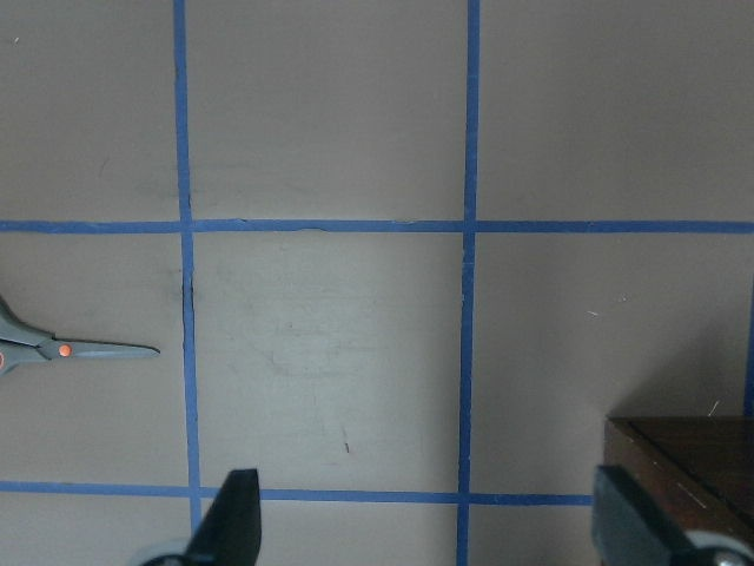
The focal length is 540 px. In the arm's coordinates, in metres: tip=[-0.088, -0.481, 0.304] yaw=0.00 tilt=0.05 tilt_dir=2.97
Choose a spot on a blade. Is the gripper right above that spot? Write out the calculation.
Blade: pixel (55, 348)
Where the gripper would land: (411, 316)
Error right in the picture ≈ -0.313 m
Error up in the picture ≈ -0.028 m
Picture right, in the arm's axes = (cos(yaw), sin(yaw)) = (cos(0.00), sin(0.00)) = (1.000, 0.000)
Picture up, in the arm's axes = (-sin(yaw), cos(yaw)) = (0.000, 1.000)
Move = error right × picture right + error up × picture up = -0.313 × (1.000, 0.000) + (-0.028) × (0.000, 1.000) = (-0.313, -0.028) m
New position = tip + move = (-0.088, -0.481) + (-0.313, -0.028) = (-0.401, -0.509) m
Distance to move = √((-0.313)² + (-0.028)²) = 0.314 m
Lined up (within 0.02 m)? 0.314 ≥ 0.02, so no
